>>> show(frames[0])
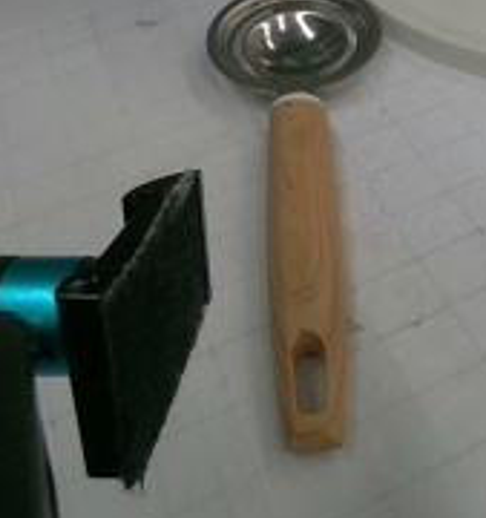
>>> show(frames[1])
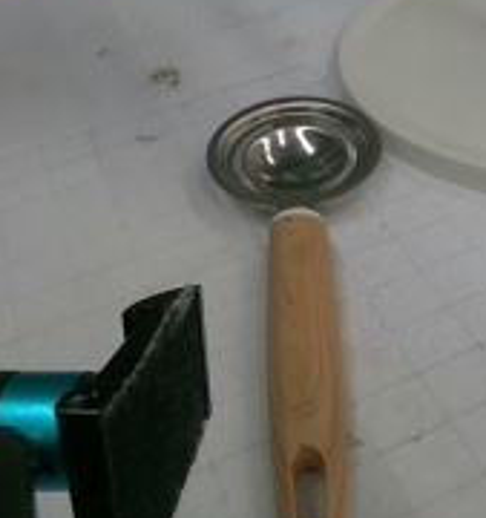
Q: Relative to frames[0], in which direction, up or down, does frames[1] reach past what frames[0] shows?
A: Up
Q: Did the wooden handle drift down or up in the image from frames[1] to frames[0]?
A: Up
